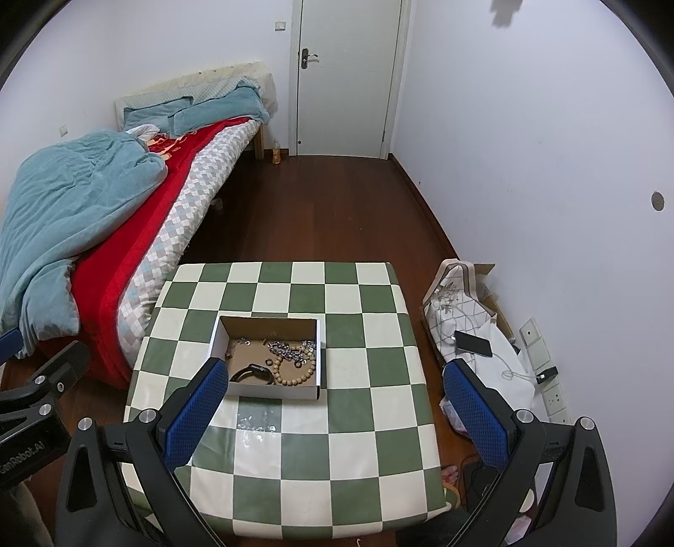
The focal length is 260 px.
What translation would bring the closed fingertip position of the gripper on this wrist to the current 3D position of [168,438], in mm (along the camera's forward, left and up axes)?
(-72, 52, -10)

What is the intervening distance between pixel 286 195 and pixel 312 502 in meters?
1.718

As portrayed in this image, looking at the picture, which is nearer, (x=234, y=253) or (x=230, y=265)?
(x=230, y=265)

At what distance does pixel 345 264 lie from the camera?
0.630m

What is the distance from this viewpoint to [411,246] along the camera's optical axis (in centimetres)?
142.3

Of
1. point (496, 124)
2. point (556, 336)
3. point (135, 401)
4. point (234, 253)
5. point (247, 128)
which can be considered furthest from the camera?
point (247, 128)

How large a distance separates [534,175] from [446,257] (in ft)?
2.451

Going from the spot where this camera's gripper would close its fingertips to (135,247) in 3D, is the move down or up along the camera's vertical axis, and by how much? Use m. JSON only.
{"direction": "up", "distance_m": 0.143}

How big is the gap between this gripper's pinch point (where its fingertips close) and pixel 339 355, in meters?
0.352

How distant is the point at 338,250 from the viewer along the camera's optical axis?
4.403 feet

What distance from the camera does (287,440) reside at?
1.175 ft

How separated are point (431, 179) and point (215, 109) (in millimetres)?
1638

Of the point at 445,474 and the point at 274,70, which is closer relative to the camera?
the point at 445,474

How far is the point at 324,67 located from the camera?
157.3cm

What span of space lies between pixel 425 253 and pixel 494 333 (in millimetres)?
688

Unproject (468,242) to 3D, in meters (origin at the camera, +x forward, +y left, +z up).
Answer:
(1.152, -0.658, 0.216)

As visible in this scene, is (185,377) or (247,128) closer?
(185,377)

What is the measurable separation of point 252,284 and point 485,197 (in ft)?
3.394

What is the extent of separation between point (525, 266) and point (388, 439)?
2.601 ft

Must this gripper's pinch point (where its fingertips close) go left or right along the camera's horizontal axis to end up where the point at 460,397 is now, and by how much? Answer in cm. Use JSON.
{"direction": "right", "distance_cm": 4.8}

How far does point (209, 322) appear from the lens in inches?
19.29

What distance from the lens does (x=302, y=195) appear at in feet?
5.588

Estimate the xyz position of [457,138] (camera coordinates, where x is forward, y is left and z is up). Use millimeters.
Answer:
(1122, -659, 797)

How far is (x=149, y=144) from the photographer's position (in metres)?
1.293

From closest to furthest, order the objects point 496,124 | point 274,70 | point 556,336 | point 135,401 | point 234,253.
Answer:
point 135,401 < point 556,336 < point 496,124 < point 234,253 < point 274,70

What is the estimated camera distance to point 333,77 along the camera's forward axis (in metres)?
1.646

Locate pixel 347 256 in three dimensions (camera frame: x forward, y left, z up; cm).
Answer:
(132.0, -6.3, 15.3)
